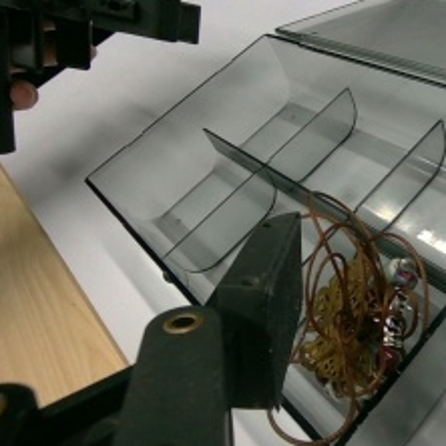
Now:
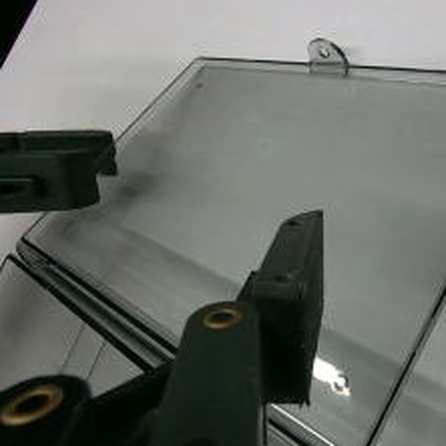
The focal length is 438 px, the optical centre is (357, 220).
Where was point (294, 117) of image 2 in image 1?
out of view
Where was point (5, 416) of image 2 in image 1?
on the gripper
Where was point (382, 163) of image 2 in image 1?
out of view
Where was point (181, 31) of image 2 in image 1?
out of view
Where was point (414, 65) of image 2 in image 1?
out of view
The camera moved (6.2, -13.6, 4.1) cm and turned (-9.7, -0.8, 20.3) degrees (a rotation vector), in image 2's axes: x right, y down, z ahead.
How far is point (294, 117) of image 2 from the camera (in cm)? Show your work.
In image 1: out of view, so can't triangulate
Depth: about 19.2 cm
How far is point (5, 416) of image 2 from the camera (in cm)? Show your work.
In image 1: it moves with the camera, so can't triangulate
Depth: about 5.4 cm
